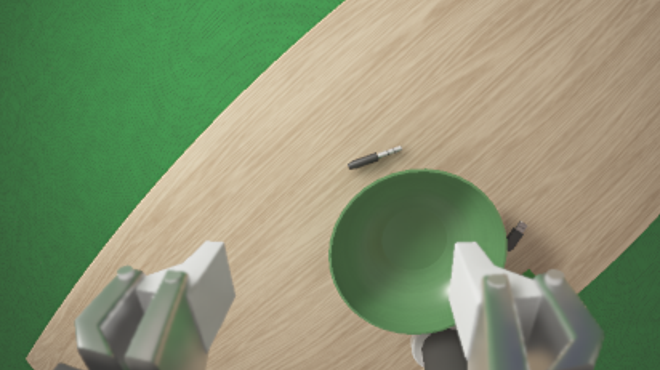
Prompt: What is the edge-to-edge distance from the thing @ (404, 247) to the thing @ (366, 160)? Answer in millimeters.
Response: 32

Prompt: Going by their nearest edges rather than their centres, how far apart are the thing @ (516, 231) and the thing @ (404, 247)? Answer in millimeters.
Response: 37

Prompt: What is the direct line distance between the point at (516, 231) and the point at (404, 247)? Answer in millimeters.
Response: 142

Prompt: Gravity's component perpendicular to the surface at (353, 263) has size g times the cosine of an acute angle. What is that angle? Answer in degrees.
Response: 49

